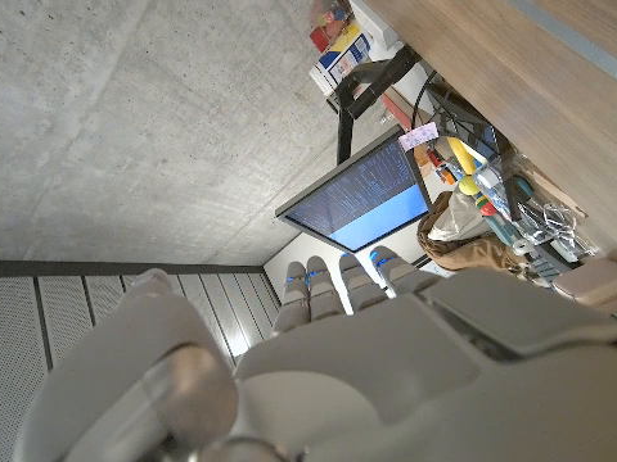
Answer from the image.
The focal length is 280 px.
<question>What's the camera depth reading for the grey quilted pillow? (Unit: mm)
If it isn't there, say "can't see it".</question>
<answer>can't see it</answer>
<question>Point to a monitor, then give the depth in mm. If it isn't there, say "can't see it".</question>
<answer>(359, 203), 919 millimetres</answer>
